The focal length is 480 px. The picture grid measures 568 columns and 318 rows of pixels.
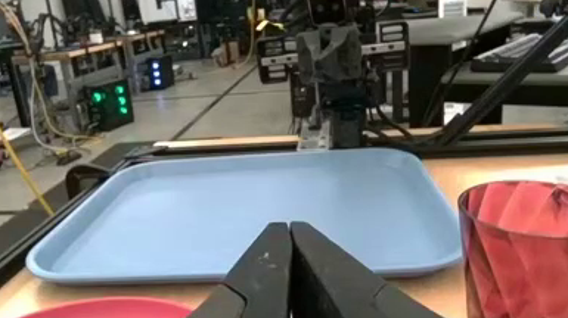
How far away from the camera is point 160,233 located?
564mm

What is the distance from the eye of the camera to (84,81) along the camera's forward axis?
478.9 centimetres

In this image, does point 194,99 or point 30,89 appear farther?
point 194,99

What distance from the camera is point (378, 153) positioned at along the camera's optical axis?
733mm

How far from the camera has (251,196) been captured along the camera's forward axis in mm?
651

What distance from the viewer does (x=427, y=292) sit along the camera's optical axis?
0.417m

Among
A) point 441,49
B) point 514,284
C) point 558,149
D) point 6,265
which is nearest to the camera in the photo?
point 514,284

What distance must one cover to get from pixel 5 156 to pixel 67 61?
1188 millimetres

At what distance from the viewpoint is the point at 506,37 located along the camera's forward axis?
1.229m

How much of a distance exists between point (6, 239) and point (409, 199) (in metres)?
2.613

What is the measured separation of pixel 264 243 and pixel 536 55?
0.723m

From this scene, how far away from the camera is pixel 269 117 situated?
177.57 inches

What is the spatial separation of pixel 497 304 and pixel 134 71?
19.183 ft

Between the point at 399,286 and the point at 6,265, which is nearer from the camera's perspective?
the point at 399,286

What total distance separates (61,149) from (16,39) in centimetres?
119.6

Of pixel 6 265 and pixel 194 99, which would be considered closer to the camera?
pixel 6 265

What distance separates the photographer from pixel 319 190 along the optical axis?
65.5 centimetres

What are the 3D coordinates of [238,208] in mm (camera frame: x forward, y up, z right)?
(620, -65, -61)

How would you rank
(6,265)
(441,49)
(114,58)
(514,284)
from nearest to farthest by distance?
(514,284), (6,265), (441,49), (114,58)

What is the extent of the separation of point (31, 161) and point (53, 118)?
36.06 inches

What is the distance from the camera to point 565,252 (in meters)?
0.272

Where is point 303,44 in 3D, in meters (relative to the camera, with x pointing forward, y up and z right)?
(0.572, 0.135, 0.021)

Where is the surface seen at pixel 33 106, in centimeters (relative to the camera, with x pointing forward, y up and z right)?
(451.3, 51.5, -246.5)
